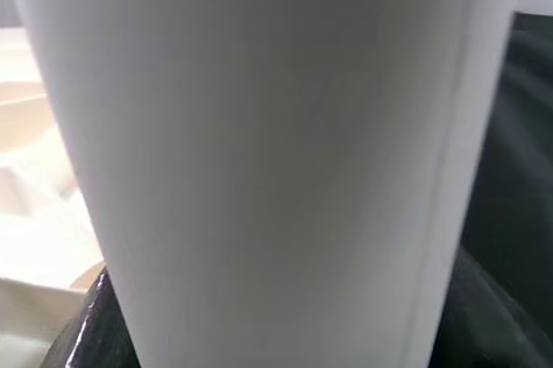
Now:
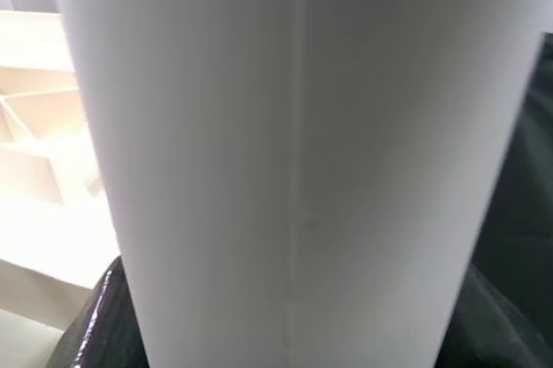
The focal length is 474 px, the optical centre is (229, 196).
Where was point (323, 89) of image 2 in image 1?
out of view
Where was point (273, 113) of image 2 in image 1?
out of view
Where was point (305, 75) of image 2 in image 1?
out of view
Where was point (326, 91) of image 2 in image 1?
out of view
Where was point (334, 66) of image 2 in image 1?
out of view
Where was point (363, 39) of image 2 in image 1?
out of view
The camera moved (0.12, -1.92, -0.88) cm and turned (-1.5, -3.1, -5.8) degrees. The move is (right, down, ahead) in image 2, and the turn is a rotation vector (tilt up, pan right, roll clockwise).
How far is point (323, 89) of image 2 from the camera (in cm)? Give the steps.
Same point in image 1: out of view, so can't triangulate
Depth by eye: about 4.5 cm
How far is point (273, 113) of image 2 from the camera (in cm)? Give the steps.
Same point in image 1: out of view, so can't triangulate
Depth by eye: about 4.7 cm
